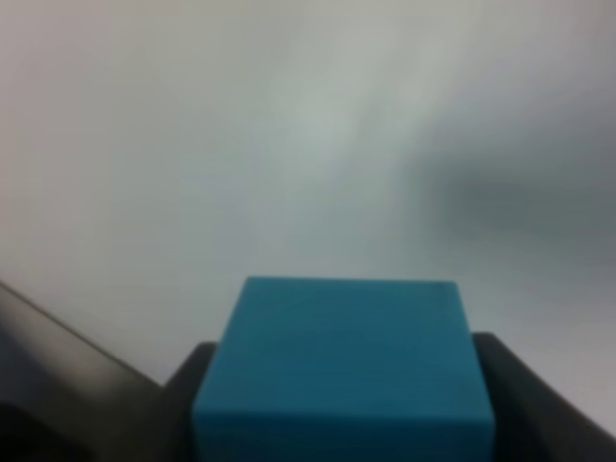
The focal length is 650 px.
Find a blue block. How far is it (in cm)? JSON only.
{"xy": [331, 370], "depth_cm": 9.6}
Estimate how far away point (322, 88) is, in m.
0.228
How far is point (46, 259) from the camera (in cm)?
27.9
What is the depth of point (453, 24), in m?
0.211
